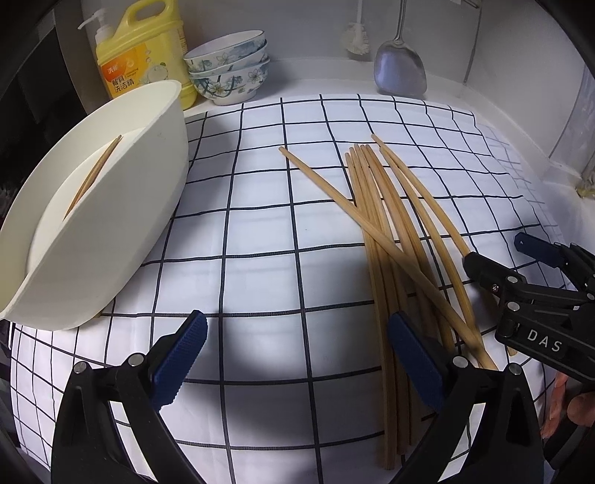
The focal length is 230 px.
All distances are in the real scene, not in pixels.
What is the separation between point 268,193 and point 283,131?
9.1 centimetres

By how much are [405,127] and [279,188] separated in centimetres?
17.7

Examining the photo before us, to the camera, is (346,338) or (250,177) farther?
(250,177)

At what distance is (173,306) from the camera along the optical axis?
4.91 inches

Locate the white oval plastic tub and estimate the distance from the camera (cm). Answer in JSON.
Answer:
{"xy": [123, 223], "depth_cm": 10.1}

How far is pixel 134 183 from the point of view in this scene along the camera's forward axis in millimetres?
99

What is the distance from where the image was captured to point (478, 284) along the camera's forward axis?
0.126 meters

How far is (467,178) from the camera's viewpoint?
0.593ft

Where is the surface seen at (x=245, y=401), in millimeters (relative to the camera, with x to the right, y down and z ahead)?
(-27, 80, 99)

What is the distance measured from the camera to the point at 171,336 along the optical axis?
8.1 centimetres

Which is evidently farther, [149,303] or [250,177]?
[250,177]

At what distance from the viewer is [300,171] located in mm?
183

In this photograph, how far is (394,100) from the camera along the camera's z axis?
22.5cm

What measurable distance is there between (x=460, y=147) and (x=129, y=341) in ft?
1.245

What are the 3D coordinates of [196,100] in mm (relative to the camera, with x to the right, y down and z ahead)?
(-166, -245, 291)

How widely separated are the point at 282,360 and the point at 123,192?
0.124 meters

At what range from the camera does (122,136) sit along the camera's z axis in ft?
0.699

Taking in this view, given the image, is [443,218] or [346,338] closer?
[346,338]
